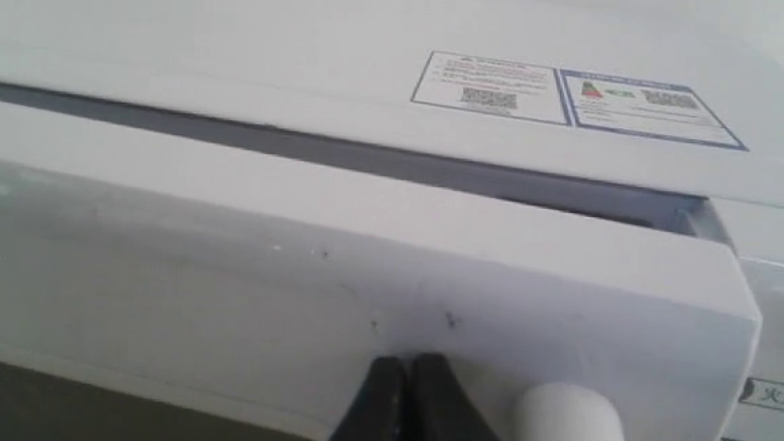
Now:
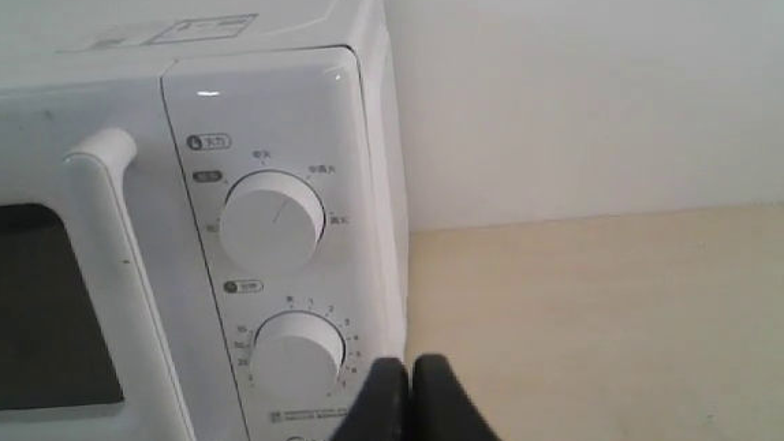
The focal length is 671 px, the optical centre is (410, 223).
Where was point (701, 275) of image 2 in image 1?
out of view
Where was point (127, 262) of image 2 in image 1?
out of view
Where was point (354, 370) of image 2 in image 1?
out of view
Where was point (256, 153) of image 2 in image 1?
out of view
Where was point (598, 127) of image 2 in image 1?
out of view
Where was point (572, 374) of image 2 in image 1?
out of view
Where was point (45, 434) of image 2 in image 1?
out of view
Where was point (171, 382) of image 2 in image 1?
out of view
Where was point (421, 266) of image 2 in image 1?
hidden
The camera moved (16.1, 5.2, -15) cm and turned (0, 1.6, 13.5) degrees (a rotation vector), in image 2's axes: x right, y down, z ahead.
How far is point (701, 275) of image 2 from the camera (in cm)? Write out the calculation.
In image 1: out of view, so can't triangulate
Estimated depth: about 56.3 cm
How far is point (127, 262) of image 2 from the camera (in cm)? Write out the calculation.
In image 1: out of view, so can't triangulate
Estimated depth: about 28.2 cm
